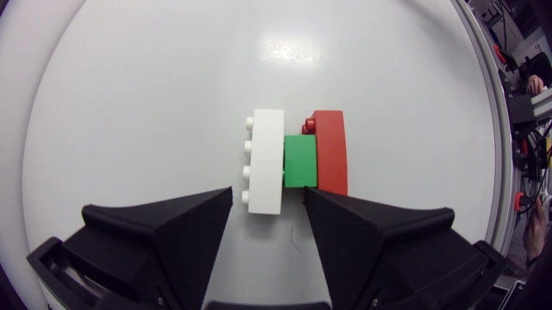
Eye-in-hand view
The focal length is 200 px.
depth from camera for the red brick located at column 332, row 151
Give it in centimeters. 11.3 centimeters
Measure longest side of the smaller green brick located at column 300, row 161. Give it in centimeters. 3.1 centimeters
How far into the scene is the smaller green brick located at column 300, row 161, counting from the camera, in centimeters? 11.3 centimeters
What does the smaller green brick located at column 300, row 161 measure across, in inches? 0.7 inches
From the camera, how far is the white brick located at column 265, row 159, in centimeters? 11.5 centimeters
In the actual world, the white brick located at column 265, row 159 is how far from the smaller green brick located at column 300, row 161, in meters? 0.021 meters
